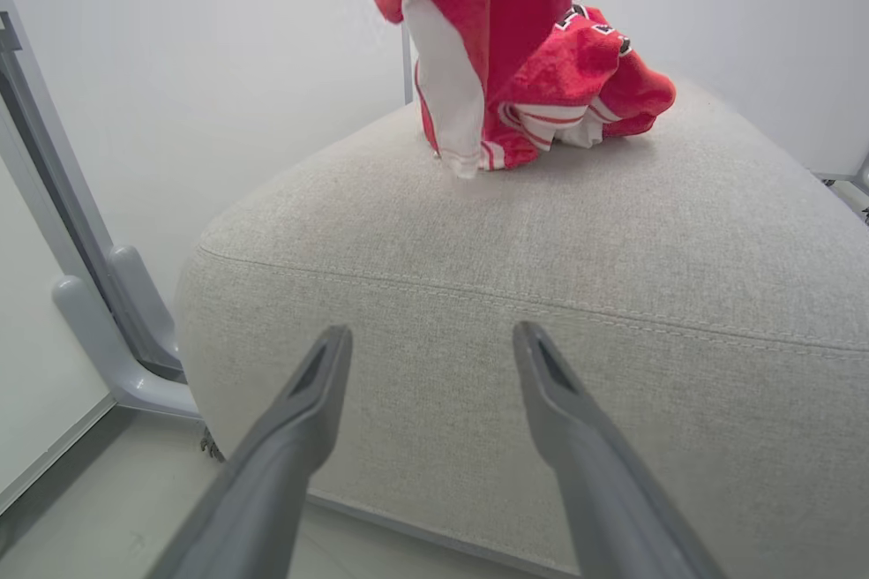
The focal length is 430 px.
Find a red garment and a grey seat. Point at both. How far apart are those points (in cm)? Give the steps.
Red garment: pixel (570, 89), depth ≈ 29.5 cm
Grey seat: pixel (730, 310), depth ≈ 22.9 cm
Difference across the image ≈ 16.5 cm
Depth difference = 29.5 - 22.9 = 6.6 cm
Straight-line distance = sqrt(difference across the image^2 + depth difference^2) = sqrt(16.5^2 + 6.6^2) = 17.8 cm
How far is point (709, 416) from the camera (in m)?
0.23
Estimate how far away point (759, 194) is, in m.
0.30
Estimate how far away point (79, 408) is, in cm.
51.8
